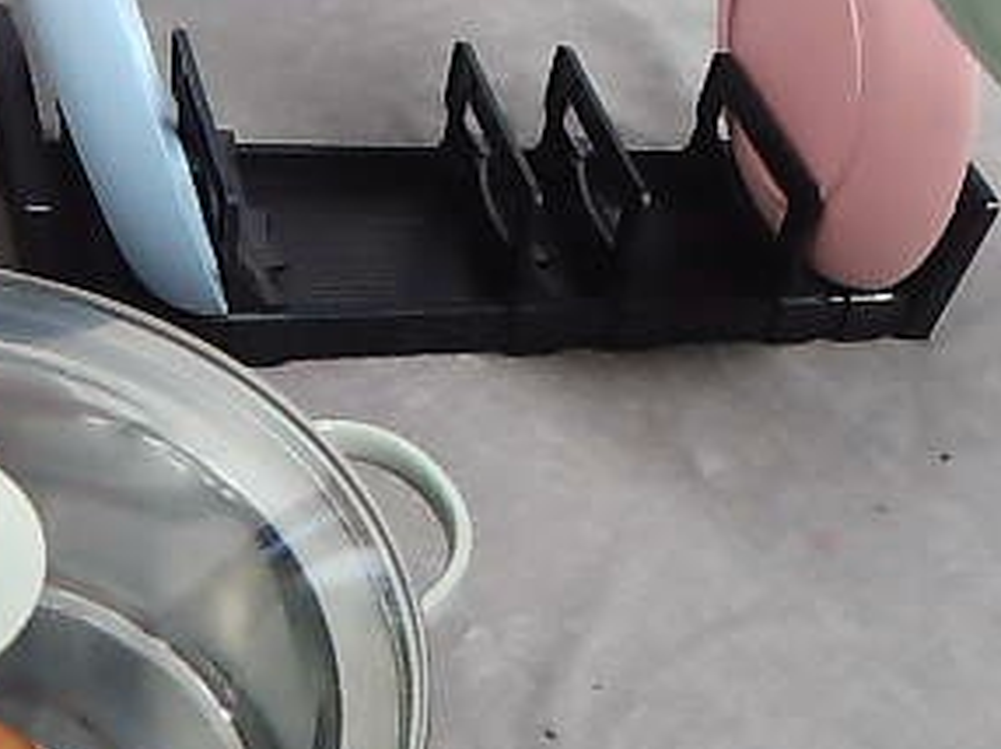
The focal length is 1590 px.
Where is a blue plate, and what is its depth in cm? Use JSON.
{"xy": [85, 15], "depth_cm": 48.7}
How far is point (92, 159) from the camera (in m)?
0.51
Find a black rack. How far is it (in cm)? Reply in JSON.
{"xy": [467, 243], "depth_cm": 70.6}
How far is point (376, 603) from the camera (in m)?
0.40
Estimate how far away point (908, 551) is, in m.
0.66
